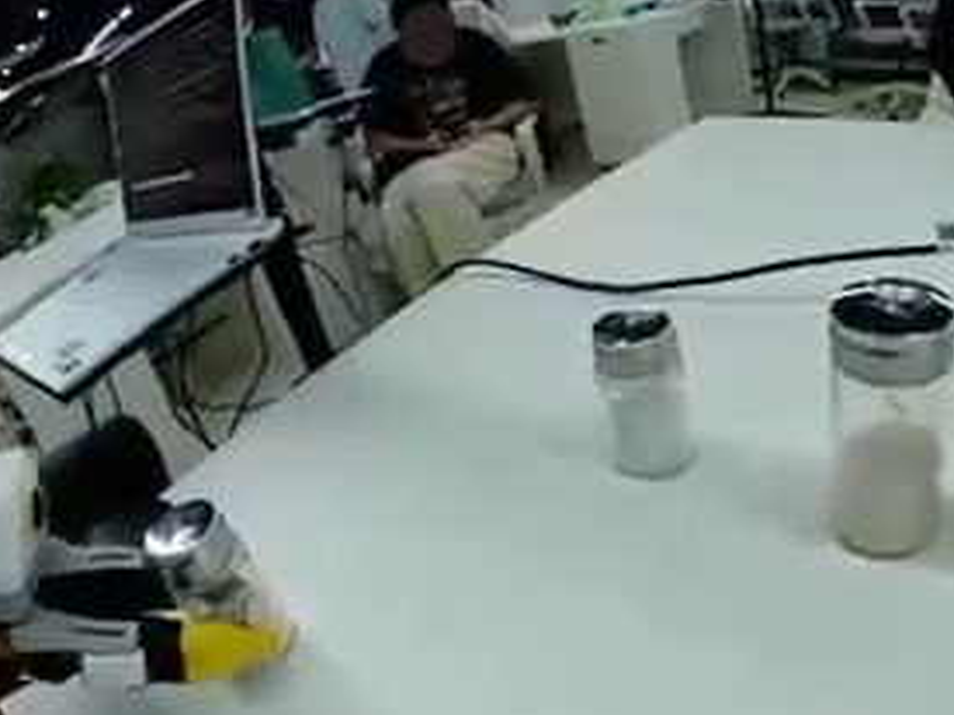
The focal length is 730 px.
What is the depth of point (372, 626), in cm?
36.0
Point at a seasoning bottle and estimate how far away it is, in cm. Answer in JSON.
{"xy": [636, 341], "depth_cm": 36.5}
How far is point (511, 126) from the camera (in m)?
2.20
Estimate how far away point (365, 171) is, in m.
2.17
